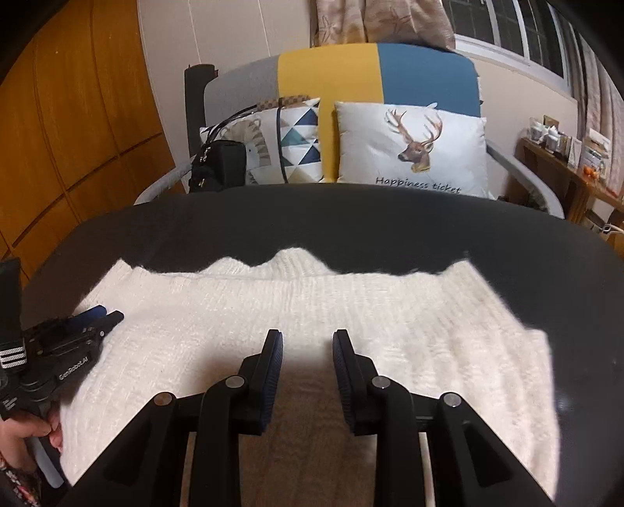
Find the distance between pixel (156,155) and the camera. Use centimetres. Reply in plain English. -> Looks like 109.9 cm.
Range to pixel (238,285) (centimetres)? Reply in plain English. -> It's about 21.5 cm away.
Depth estimate for pixel (122,192), please. Use centimetres. Reply in plain English. -> The depth is 92.0 cm.
Can you estimate how far pixel (122,192) is from pixel (238,285) (centimetres)? Reply in plain English. -> Straight line: 120.4 cm.
Please report the distance between the lens and pixel (277,122). Use centimetres. Reply in plain English. -> Roughly 66.0 cm.
Assess if pixel (254,195) is at a larger distance from the camera than pixel (438,190). Return a boolean. -> False
Say the depth of pixel (167,131). Use centimetres. Reply in plain English. -> It's 109.7 cm away.
